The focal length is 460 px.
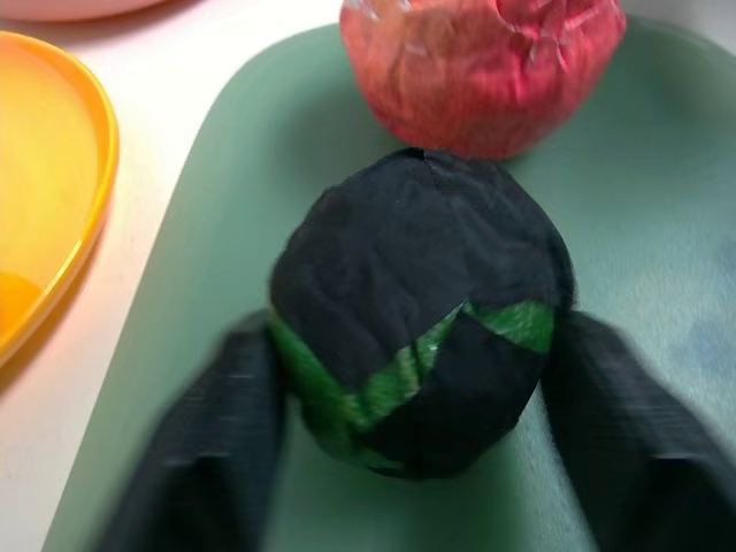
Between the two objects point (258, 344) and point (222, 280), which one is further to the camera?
point (222, 280)

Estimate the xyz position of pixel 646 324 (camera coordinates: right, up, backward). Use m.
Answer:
(0.071, -0.012, -0.115)

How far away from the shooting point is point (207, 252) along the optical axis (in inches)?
5.61

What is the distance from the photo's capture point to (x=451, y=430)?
72mm

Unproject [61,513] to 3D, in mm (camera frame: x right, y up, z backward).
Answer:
(-74, -57, -107)

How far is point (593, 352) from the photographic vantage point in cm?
7.5

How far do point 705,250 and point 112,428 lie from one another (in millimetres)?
168

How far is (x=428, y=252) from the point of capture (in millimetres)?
74

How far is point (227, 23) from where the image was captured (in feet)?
0.711

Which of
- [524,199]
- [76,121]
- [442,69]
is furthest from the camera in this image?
[76,121]

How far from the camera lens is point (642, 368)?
71mm

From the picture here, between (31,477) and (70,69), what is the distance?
0.157 meters

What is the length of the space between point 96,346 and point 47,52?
0.458 feet

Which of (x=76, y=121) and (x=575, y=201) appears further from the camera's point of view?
(x=76, y=121)

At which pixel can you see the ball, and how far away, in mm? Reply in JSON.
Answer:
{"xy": [419, 311], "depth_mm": 70}

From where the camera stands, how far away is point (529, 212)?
8.3 centimetres

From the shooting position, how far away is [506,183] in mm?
86

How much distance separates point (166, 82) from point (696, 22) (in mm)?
223
